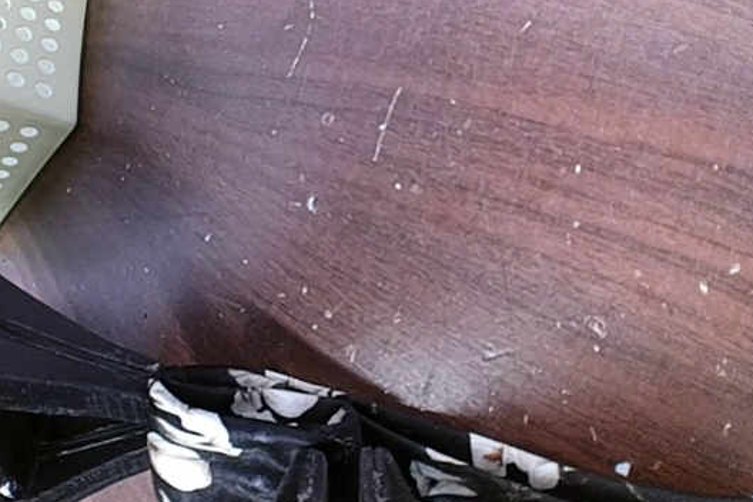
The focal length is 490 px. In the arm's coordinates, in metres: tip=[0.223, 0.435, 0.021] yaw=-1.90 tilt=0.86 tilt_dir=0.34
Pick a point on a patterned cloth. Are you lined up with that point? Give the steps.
Patterned cloth: at (241, 439)
Going straight down, the gripper lands at: (343, 469)
Error right in the picture ≈ -0.014 m
Error up in the picture ≈ 0.008 m
Picture right, in the arm's axes = (cos(yaw), sin(yaw)) = (cos(-1.90), sin(-1.90)) = (-0.323, -0.946)
Picture up, in the arm's axes = (-sin(yaw), cos(yaw)) = (0.946, -0.323)
Move = error right * picture right + error up * picture up = -0.014 * (-0.323, -0.946) + 0.008 * (0.946, -0.323) = (0.012, 0.011) m
New position = tip + move = (0.223, 0.435) + (0.012, 0.011) = (0.235, 0.446) m
Distance to move = sqrt(0.012^2 + 0.011^2) = 0.016 m
Lined up (within 0.02 m)? 0.016 < 0.02, so yes
